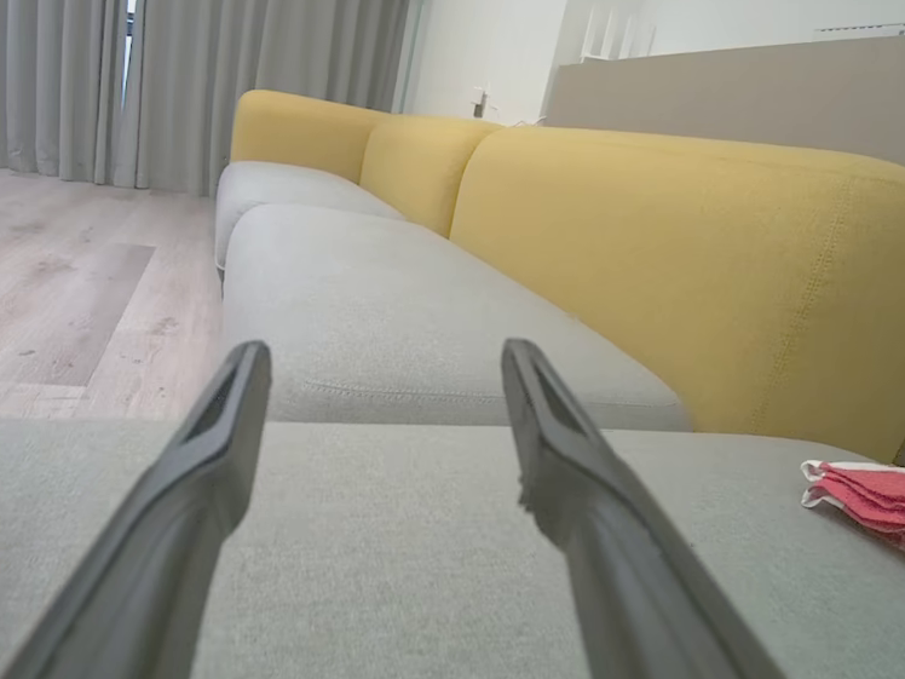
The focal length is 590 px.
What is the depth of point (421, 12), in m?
3.223
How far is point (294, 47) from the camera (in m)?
3.370
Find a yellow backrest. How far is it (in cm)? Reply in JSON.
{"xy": [765, 265], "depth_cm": 73.6}
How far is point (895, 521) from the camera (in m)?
0.389
